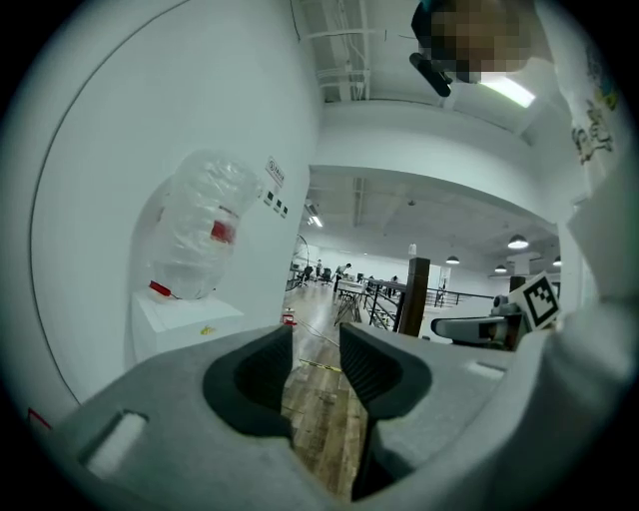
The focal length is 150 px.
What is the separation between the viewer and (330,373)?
4.214ft

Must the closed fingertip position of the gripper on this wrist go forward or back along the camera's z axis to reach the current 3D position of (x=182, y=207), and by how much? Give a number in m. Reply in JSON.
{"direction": "forward", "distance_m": 0.183}

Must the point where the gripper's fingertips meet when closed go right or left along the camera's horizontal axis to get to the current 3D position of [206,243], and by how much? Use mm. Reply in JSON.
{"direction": "left", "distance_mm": 315}

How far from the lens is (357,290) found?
3284 millimetres

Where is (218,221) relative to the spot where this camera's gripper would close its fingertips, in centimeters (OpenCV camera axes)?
(-29.3, -14.2, 26.3)

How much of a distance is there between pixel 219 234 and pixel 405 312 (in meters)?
1.452

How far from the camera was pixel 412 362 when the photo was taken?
0.173 ft

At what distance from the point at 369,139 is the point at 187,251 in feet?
6.542

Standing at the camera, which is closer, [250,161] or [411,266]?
[250,161]

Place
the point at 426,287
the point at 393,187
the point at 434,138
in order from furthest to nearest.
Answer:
the point at 393,187 > the point at 434,138 > the point at 426,287

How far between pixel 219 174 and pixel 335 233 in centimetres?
442.3

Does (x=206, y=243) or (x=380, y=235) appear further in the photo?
(x=380, y=235)

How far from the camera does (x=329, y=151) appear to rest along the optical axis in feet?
5.078

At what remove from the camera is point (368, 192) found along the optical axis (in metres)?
3.535

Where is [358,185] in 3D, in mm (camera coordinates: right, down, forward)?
(981, -1665, 3458)

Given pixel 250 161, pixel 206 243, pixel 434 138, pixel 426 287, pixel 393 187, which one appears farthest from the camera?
pixel 393 187

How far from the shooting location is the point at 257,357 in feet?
0.227

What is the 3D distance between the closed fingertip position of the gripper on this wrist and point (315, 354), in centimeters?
194.8

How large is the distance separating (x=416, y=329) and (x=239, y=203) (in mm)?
1543

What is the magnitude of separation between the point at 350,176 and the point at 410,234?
3.657 metres

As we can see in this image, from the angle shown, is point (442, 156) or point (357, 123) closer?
point (442, 156)

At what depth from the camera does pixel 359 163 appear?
145.1cm

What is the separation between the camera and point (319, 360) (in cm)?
151.2

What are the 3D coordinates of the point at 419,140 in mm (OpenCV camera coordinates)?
(1205, -1348, 1345)

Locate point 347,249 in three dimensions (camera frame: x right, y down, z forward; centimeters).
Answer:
(89.7, -10.6, 461.9)

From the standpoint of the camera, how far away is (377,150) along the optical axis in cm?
143.0

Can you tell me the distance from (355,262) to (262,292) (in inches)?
154.82
